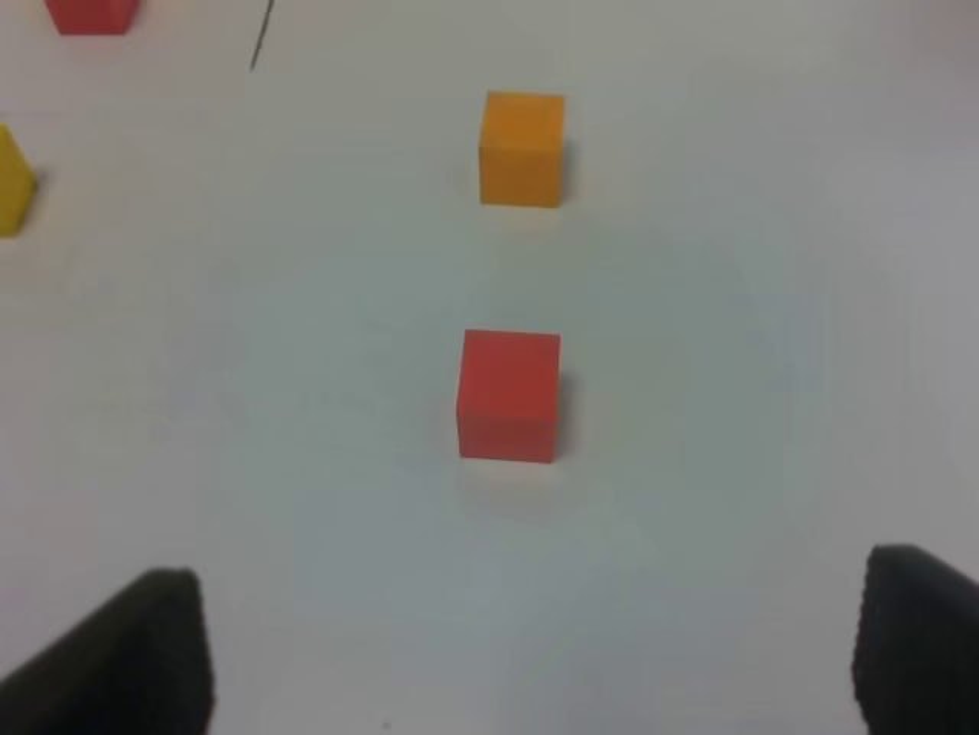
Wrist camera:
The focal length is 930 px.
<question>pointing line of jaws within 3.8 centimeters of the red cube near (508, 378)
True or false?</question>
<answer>false</answer>
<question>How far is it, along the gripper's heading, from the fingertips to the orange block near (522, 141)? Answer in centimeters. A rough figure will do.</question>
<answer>about 36 centimeters</answer>
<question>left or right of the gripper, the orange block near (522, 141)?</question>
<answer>right</answer>
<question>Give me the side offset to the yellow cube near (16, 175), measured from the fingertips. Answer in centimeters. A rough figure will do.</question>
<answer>23 centimeters to the left</answer>
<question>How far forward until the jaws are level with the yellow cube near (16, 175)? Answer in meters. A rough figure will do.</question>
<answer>about 0.38 meters</answer>
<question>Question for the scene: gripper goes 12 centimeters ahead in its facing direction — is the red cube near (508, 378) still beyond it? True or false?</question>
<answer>true</answer>
